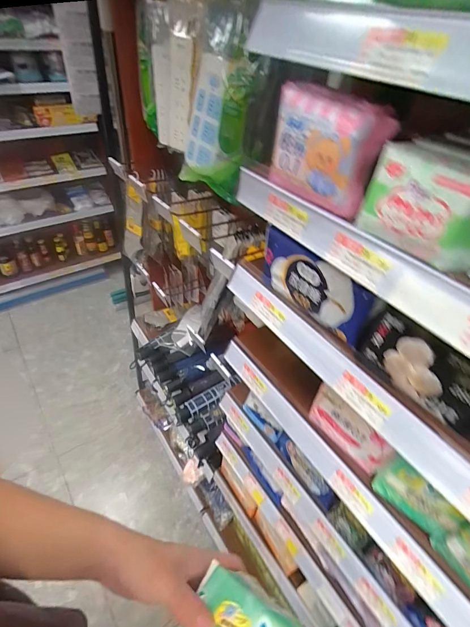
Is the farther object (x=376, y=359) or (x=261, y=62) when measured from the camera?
(x=261, y=62)

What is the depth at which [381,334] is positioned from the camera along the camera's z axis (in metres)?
0.339

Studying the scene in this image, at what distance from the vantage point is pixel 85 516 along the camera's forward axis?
35.3 cm

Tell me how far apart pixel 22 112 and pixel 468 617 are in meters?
3.044

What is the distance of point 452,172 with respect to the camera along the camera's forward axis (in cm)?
23.5

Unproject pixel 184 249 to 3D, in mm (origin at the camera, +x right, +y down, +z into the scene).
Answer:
(-157, -202, 1028)

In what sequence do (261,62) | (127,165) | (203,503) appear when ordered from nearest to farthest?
1. (261,62)
2. (127,165)
3. (203,503)

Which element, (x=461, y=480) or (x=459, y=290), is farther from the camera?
(x=461, y=480)

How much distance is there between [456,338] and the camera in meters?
0.260

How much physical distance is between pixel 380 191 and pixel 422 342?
5.73 inches

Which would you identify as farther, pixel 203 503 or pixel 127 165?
pixel 203 503

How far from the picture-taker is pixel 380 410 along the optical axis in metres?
0.359

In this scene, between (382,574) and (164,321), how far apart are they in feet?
3.587

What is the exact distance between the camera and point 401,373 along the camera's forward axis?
340 millimetres

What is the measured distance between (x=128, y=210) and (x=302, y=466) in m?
0.919

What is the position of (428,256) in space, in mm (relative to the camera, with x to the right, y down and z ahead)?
(160, -47, 271)

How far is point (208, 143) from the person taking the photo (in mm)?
620

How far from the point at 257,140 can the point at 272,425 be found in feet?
1.753

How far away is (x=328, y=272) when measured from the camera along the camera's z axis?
1.215ft

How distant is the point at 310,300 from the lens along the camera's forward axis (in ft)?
1.340

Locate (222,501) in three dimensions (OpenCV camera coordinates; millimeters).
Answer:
(-51, 750, 1307)

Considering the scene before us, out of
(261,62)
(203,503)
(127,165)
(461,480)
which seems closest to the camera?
(461,480)

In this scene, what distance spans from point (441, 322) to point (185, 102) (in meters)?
0.607
